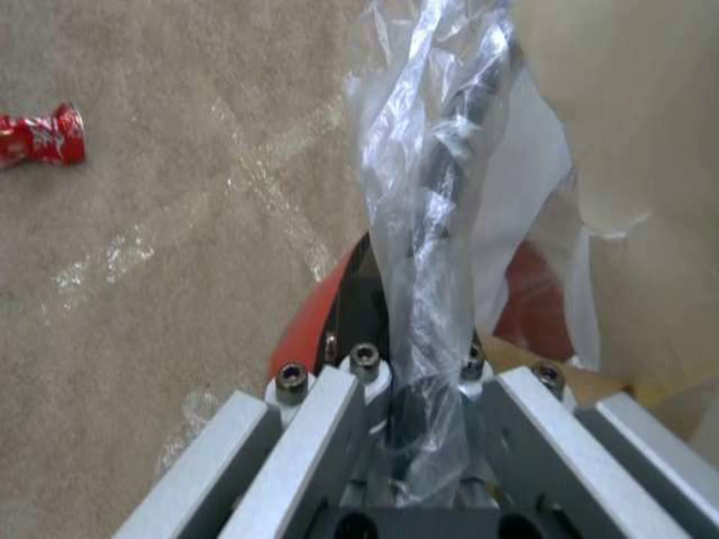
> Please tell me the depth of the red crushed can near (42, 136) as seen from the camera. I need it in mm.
454 mm or so.
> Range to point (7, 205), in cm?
That's 43.4 cm.
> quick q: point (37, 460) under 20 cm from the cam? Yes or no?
no
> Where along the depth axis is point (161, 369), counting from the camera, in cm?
I'd say 42.0 cm.
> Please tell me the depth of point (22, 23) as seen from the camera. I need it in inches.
About 20.8 in from the camera.
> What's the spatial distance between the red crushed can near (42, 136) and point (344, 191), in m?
Looks like 0.402 m.
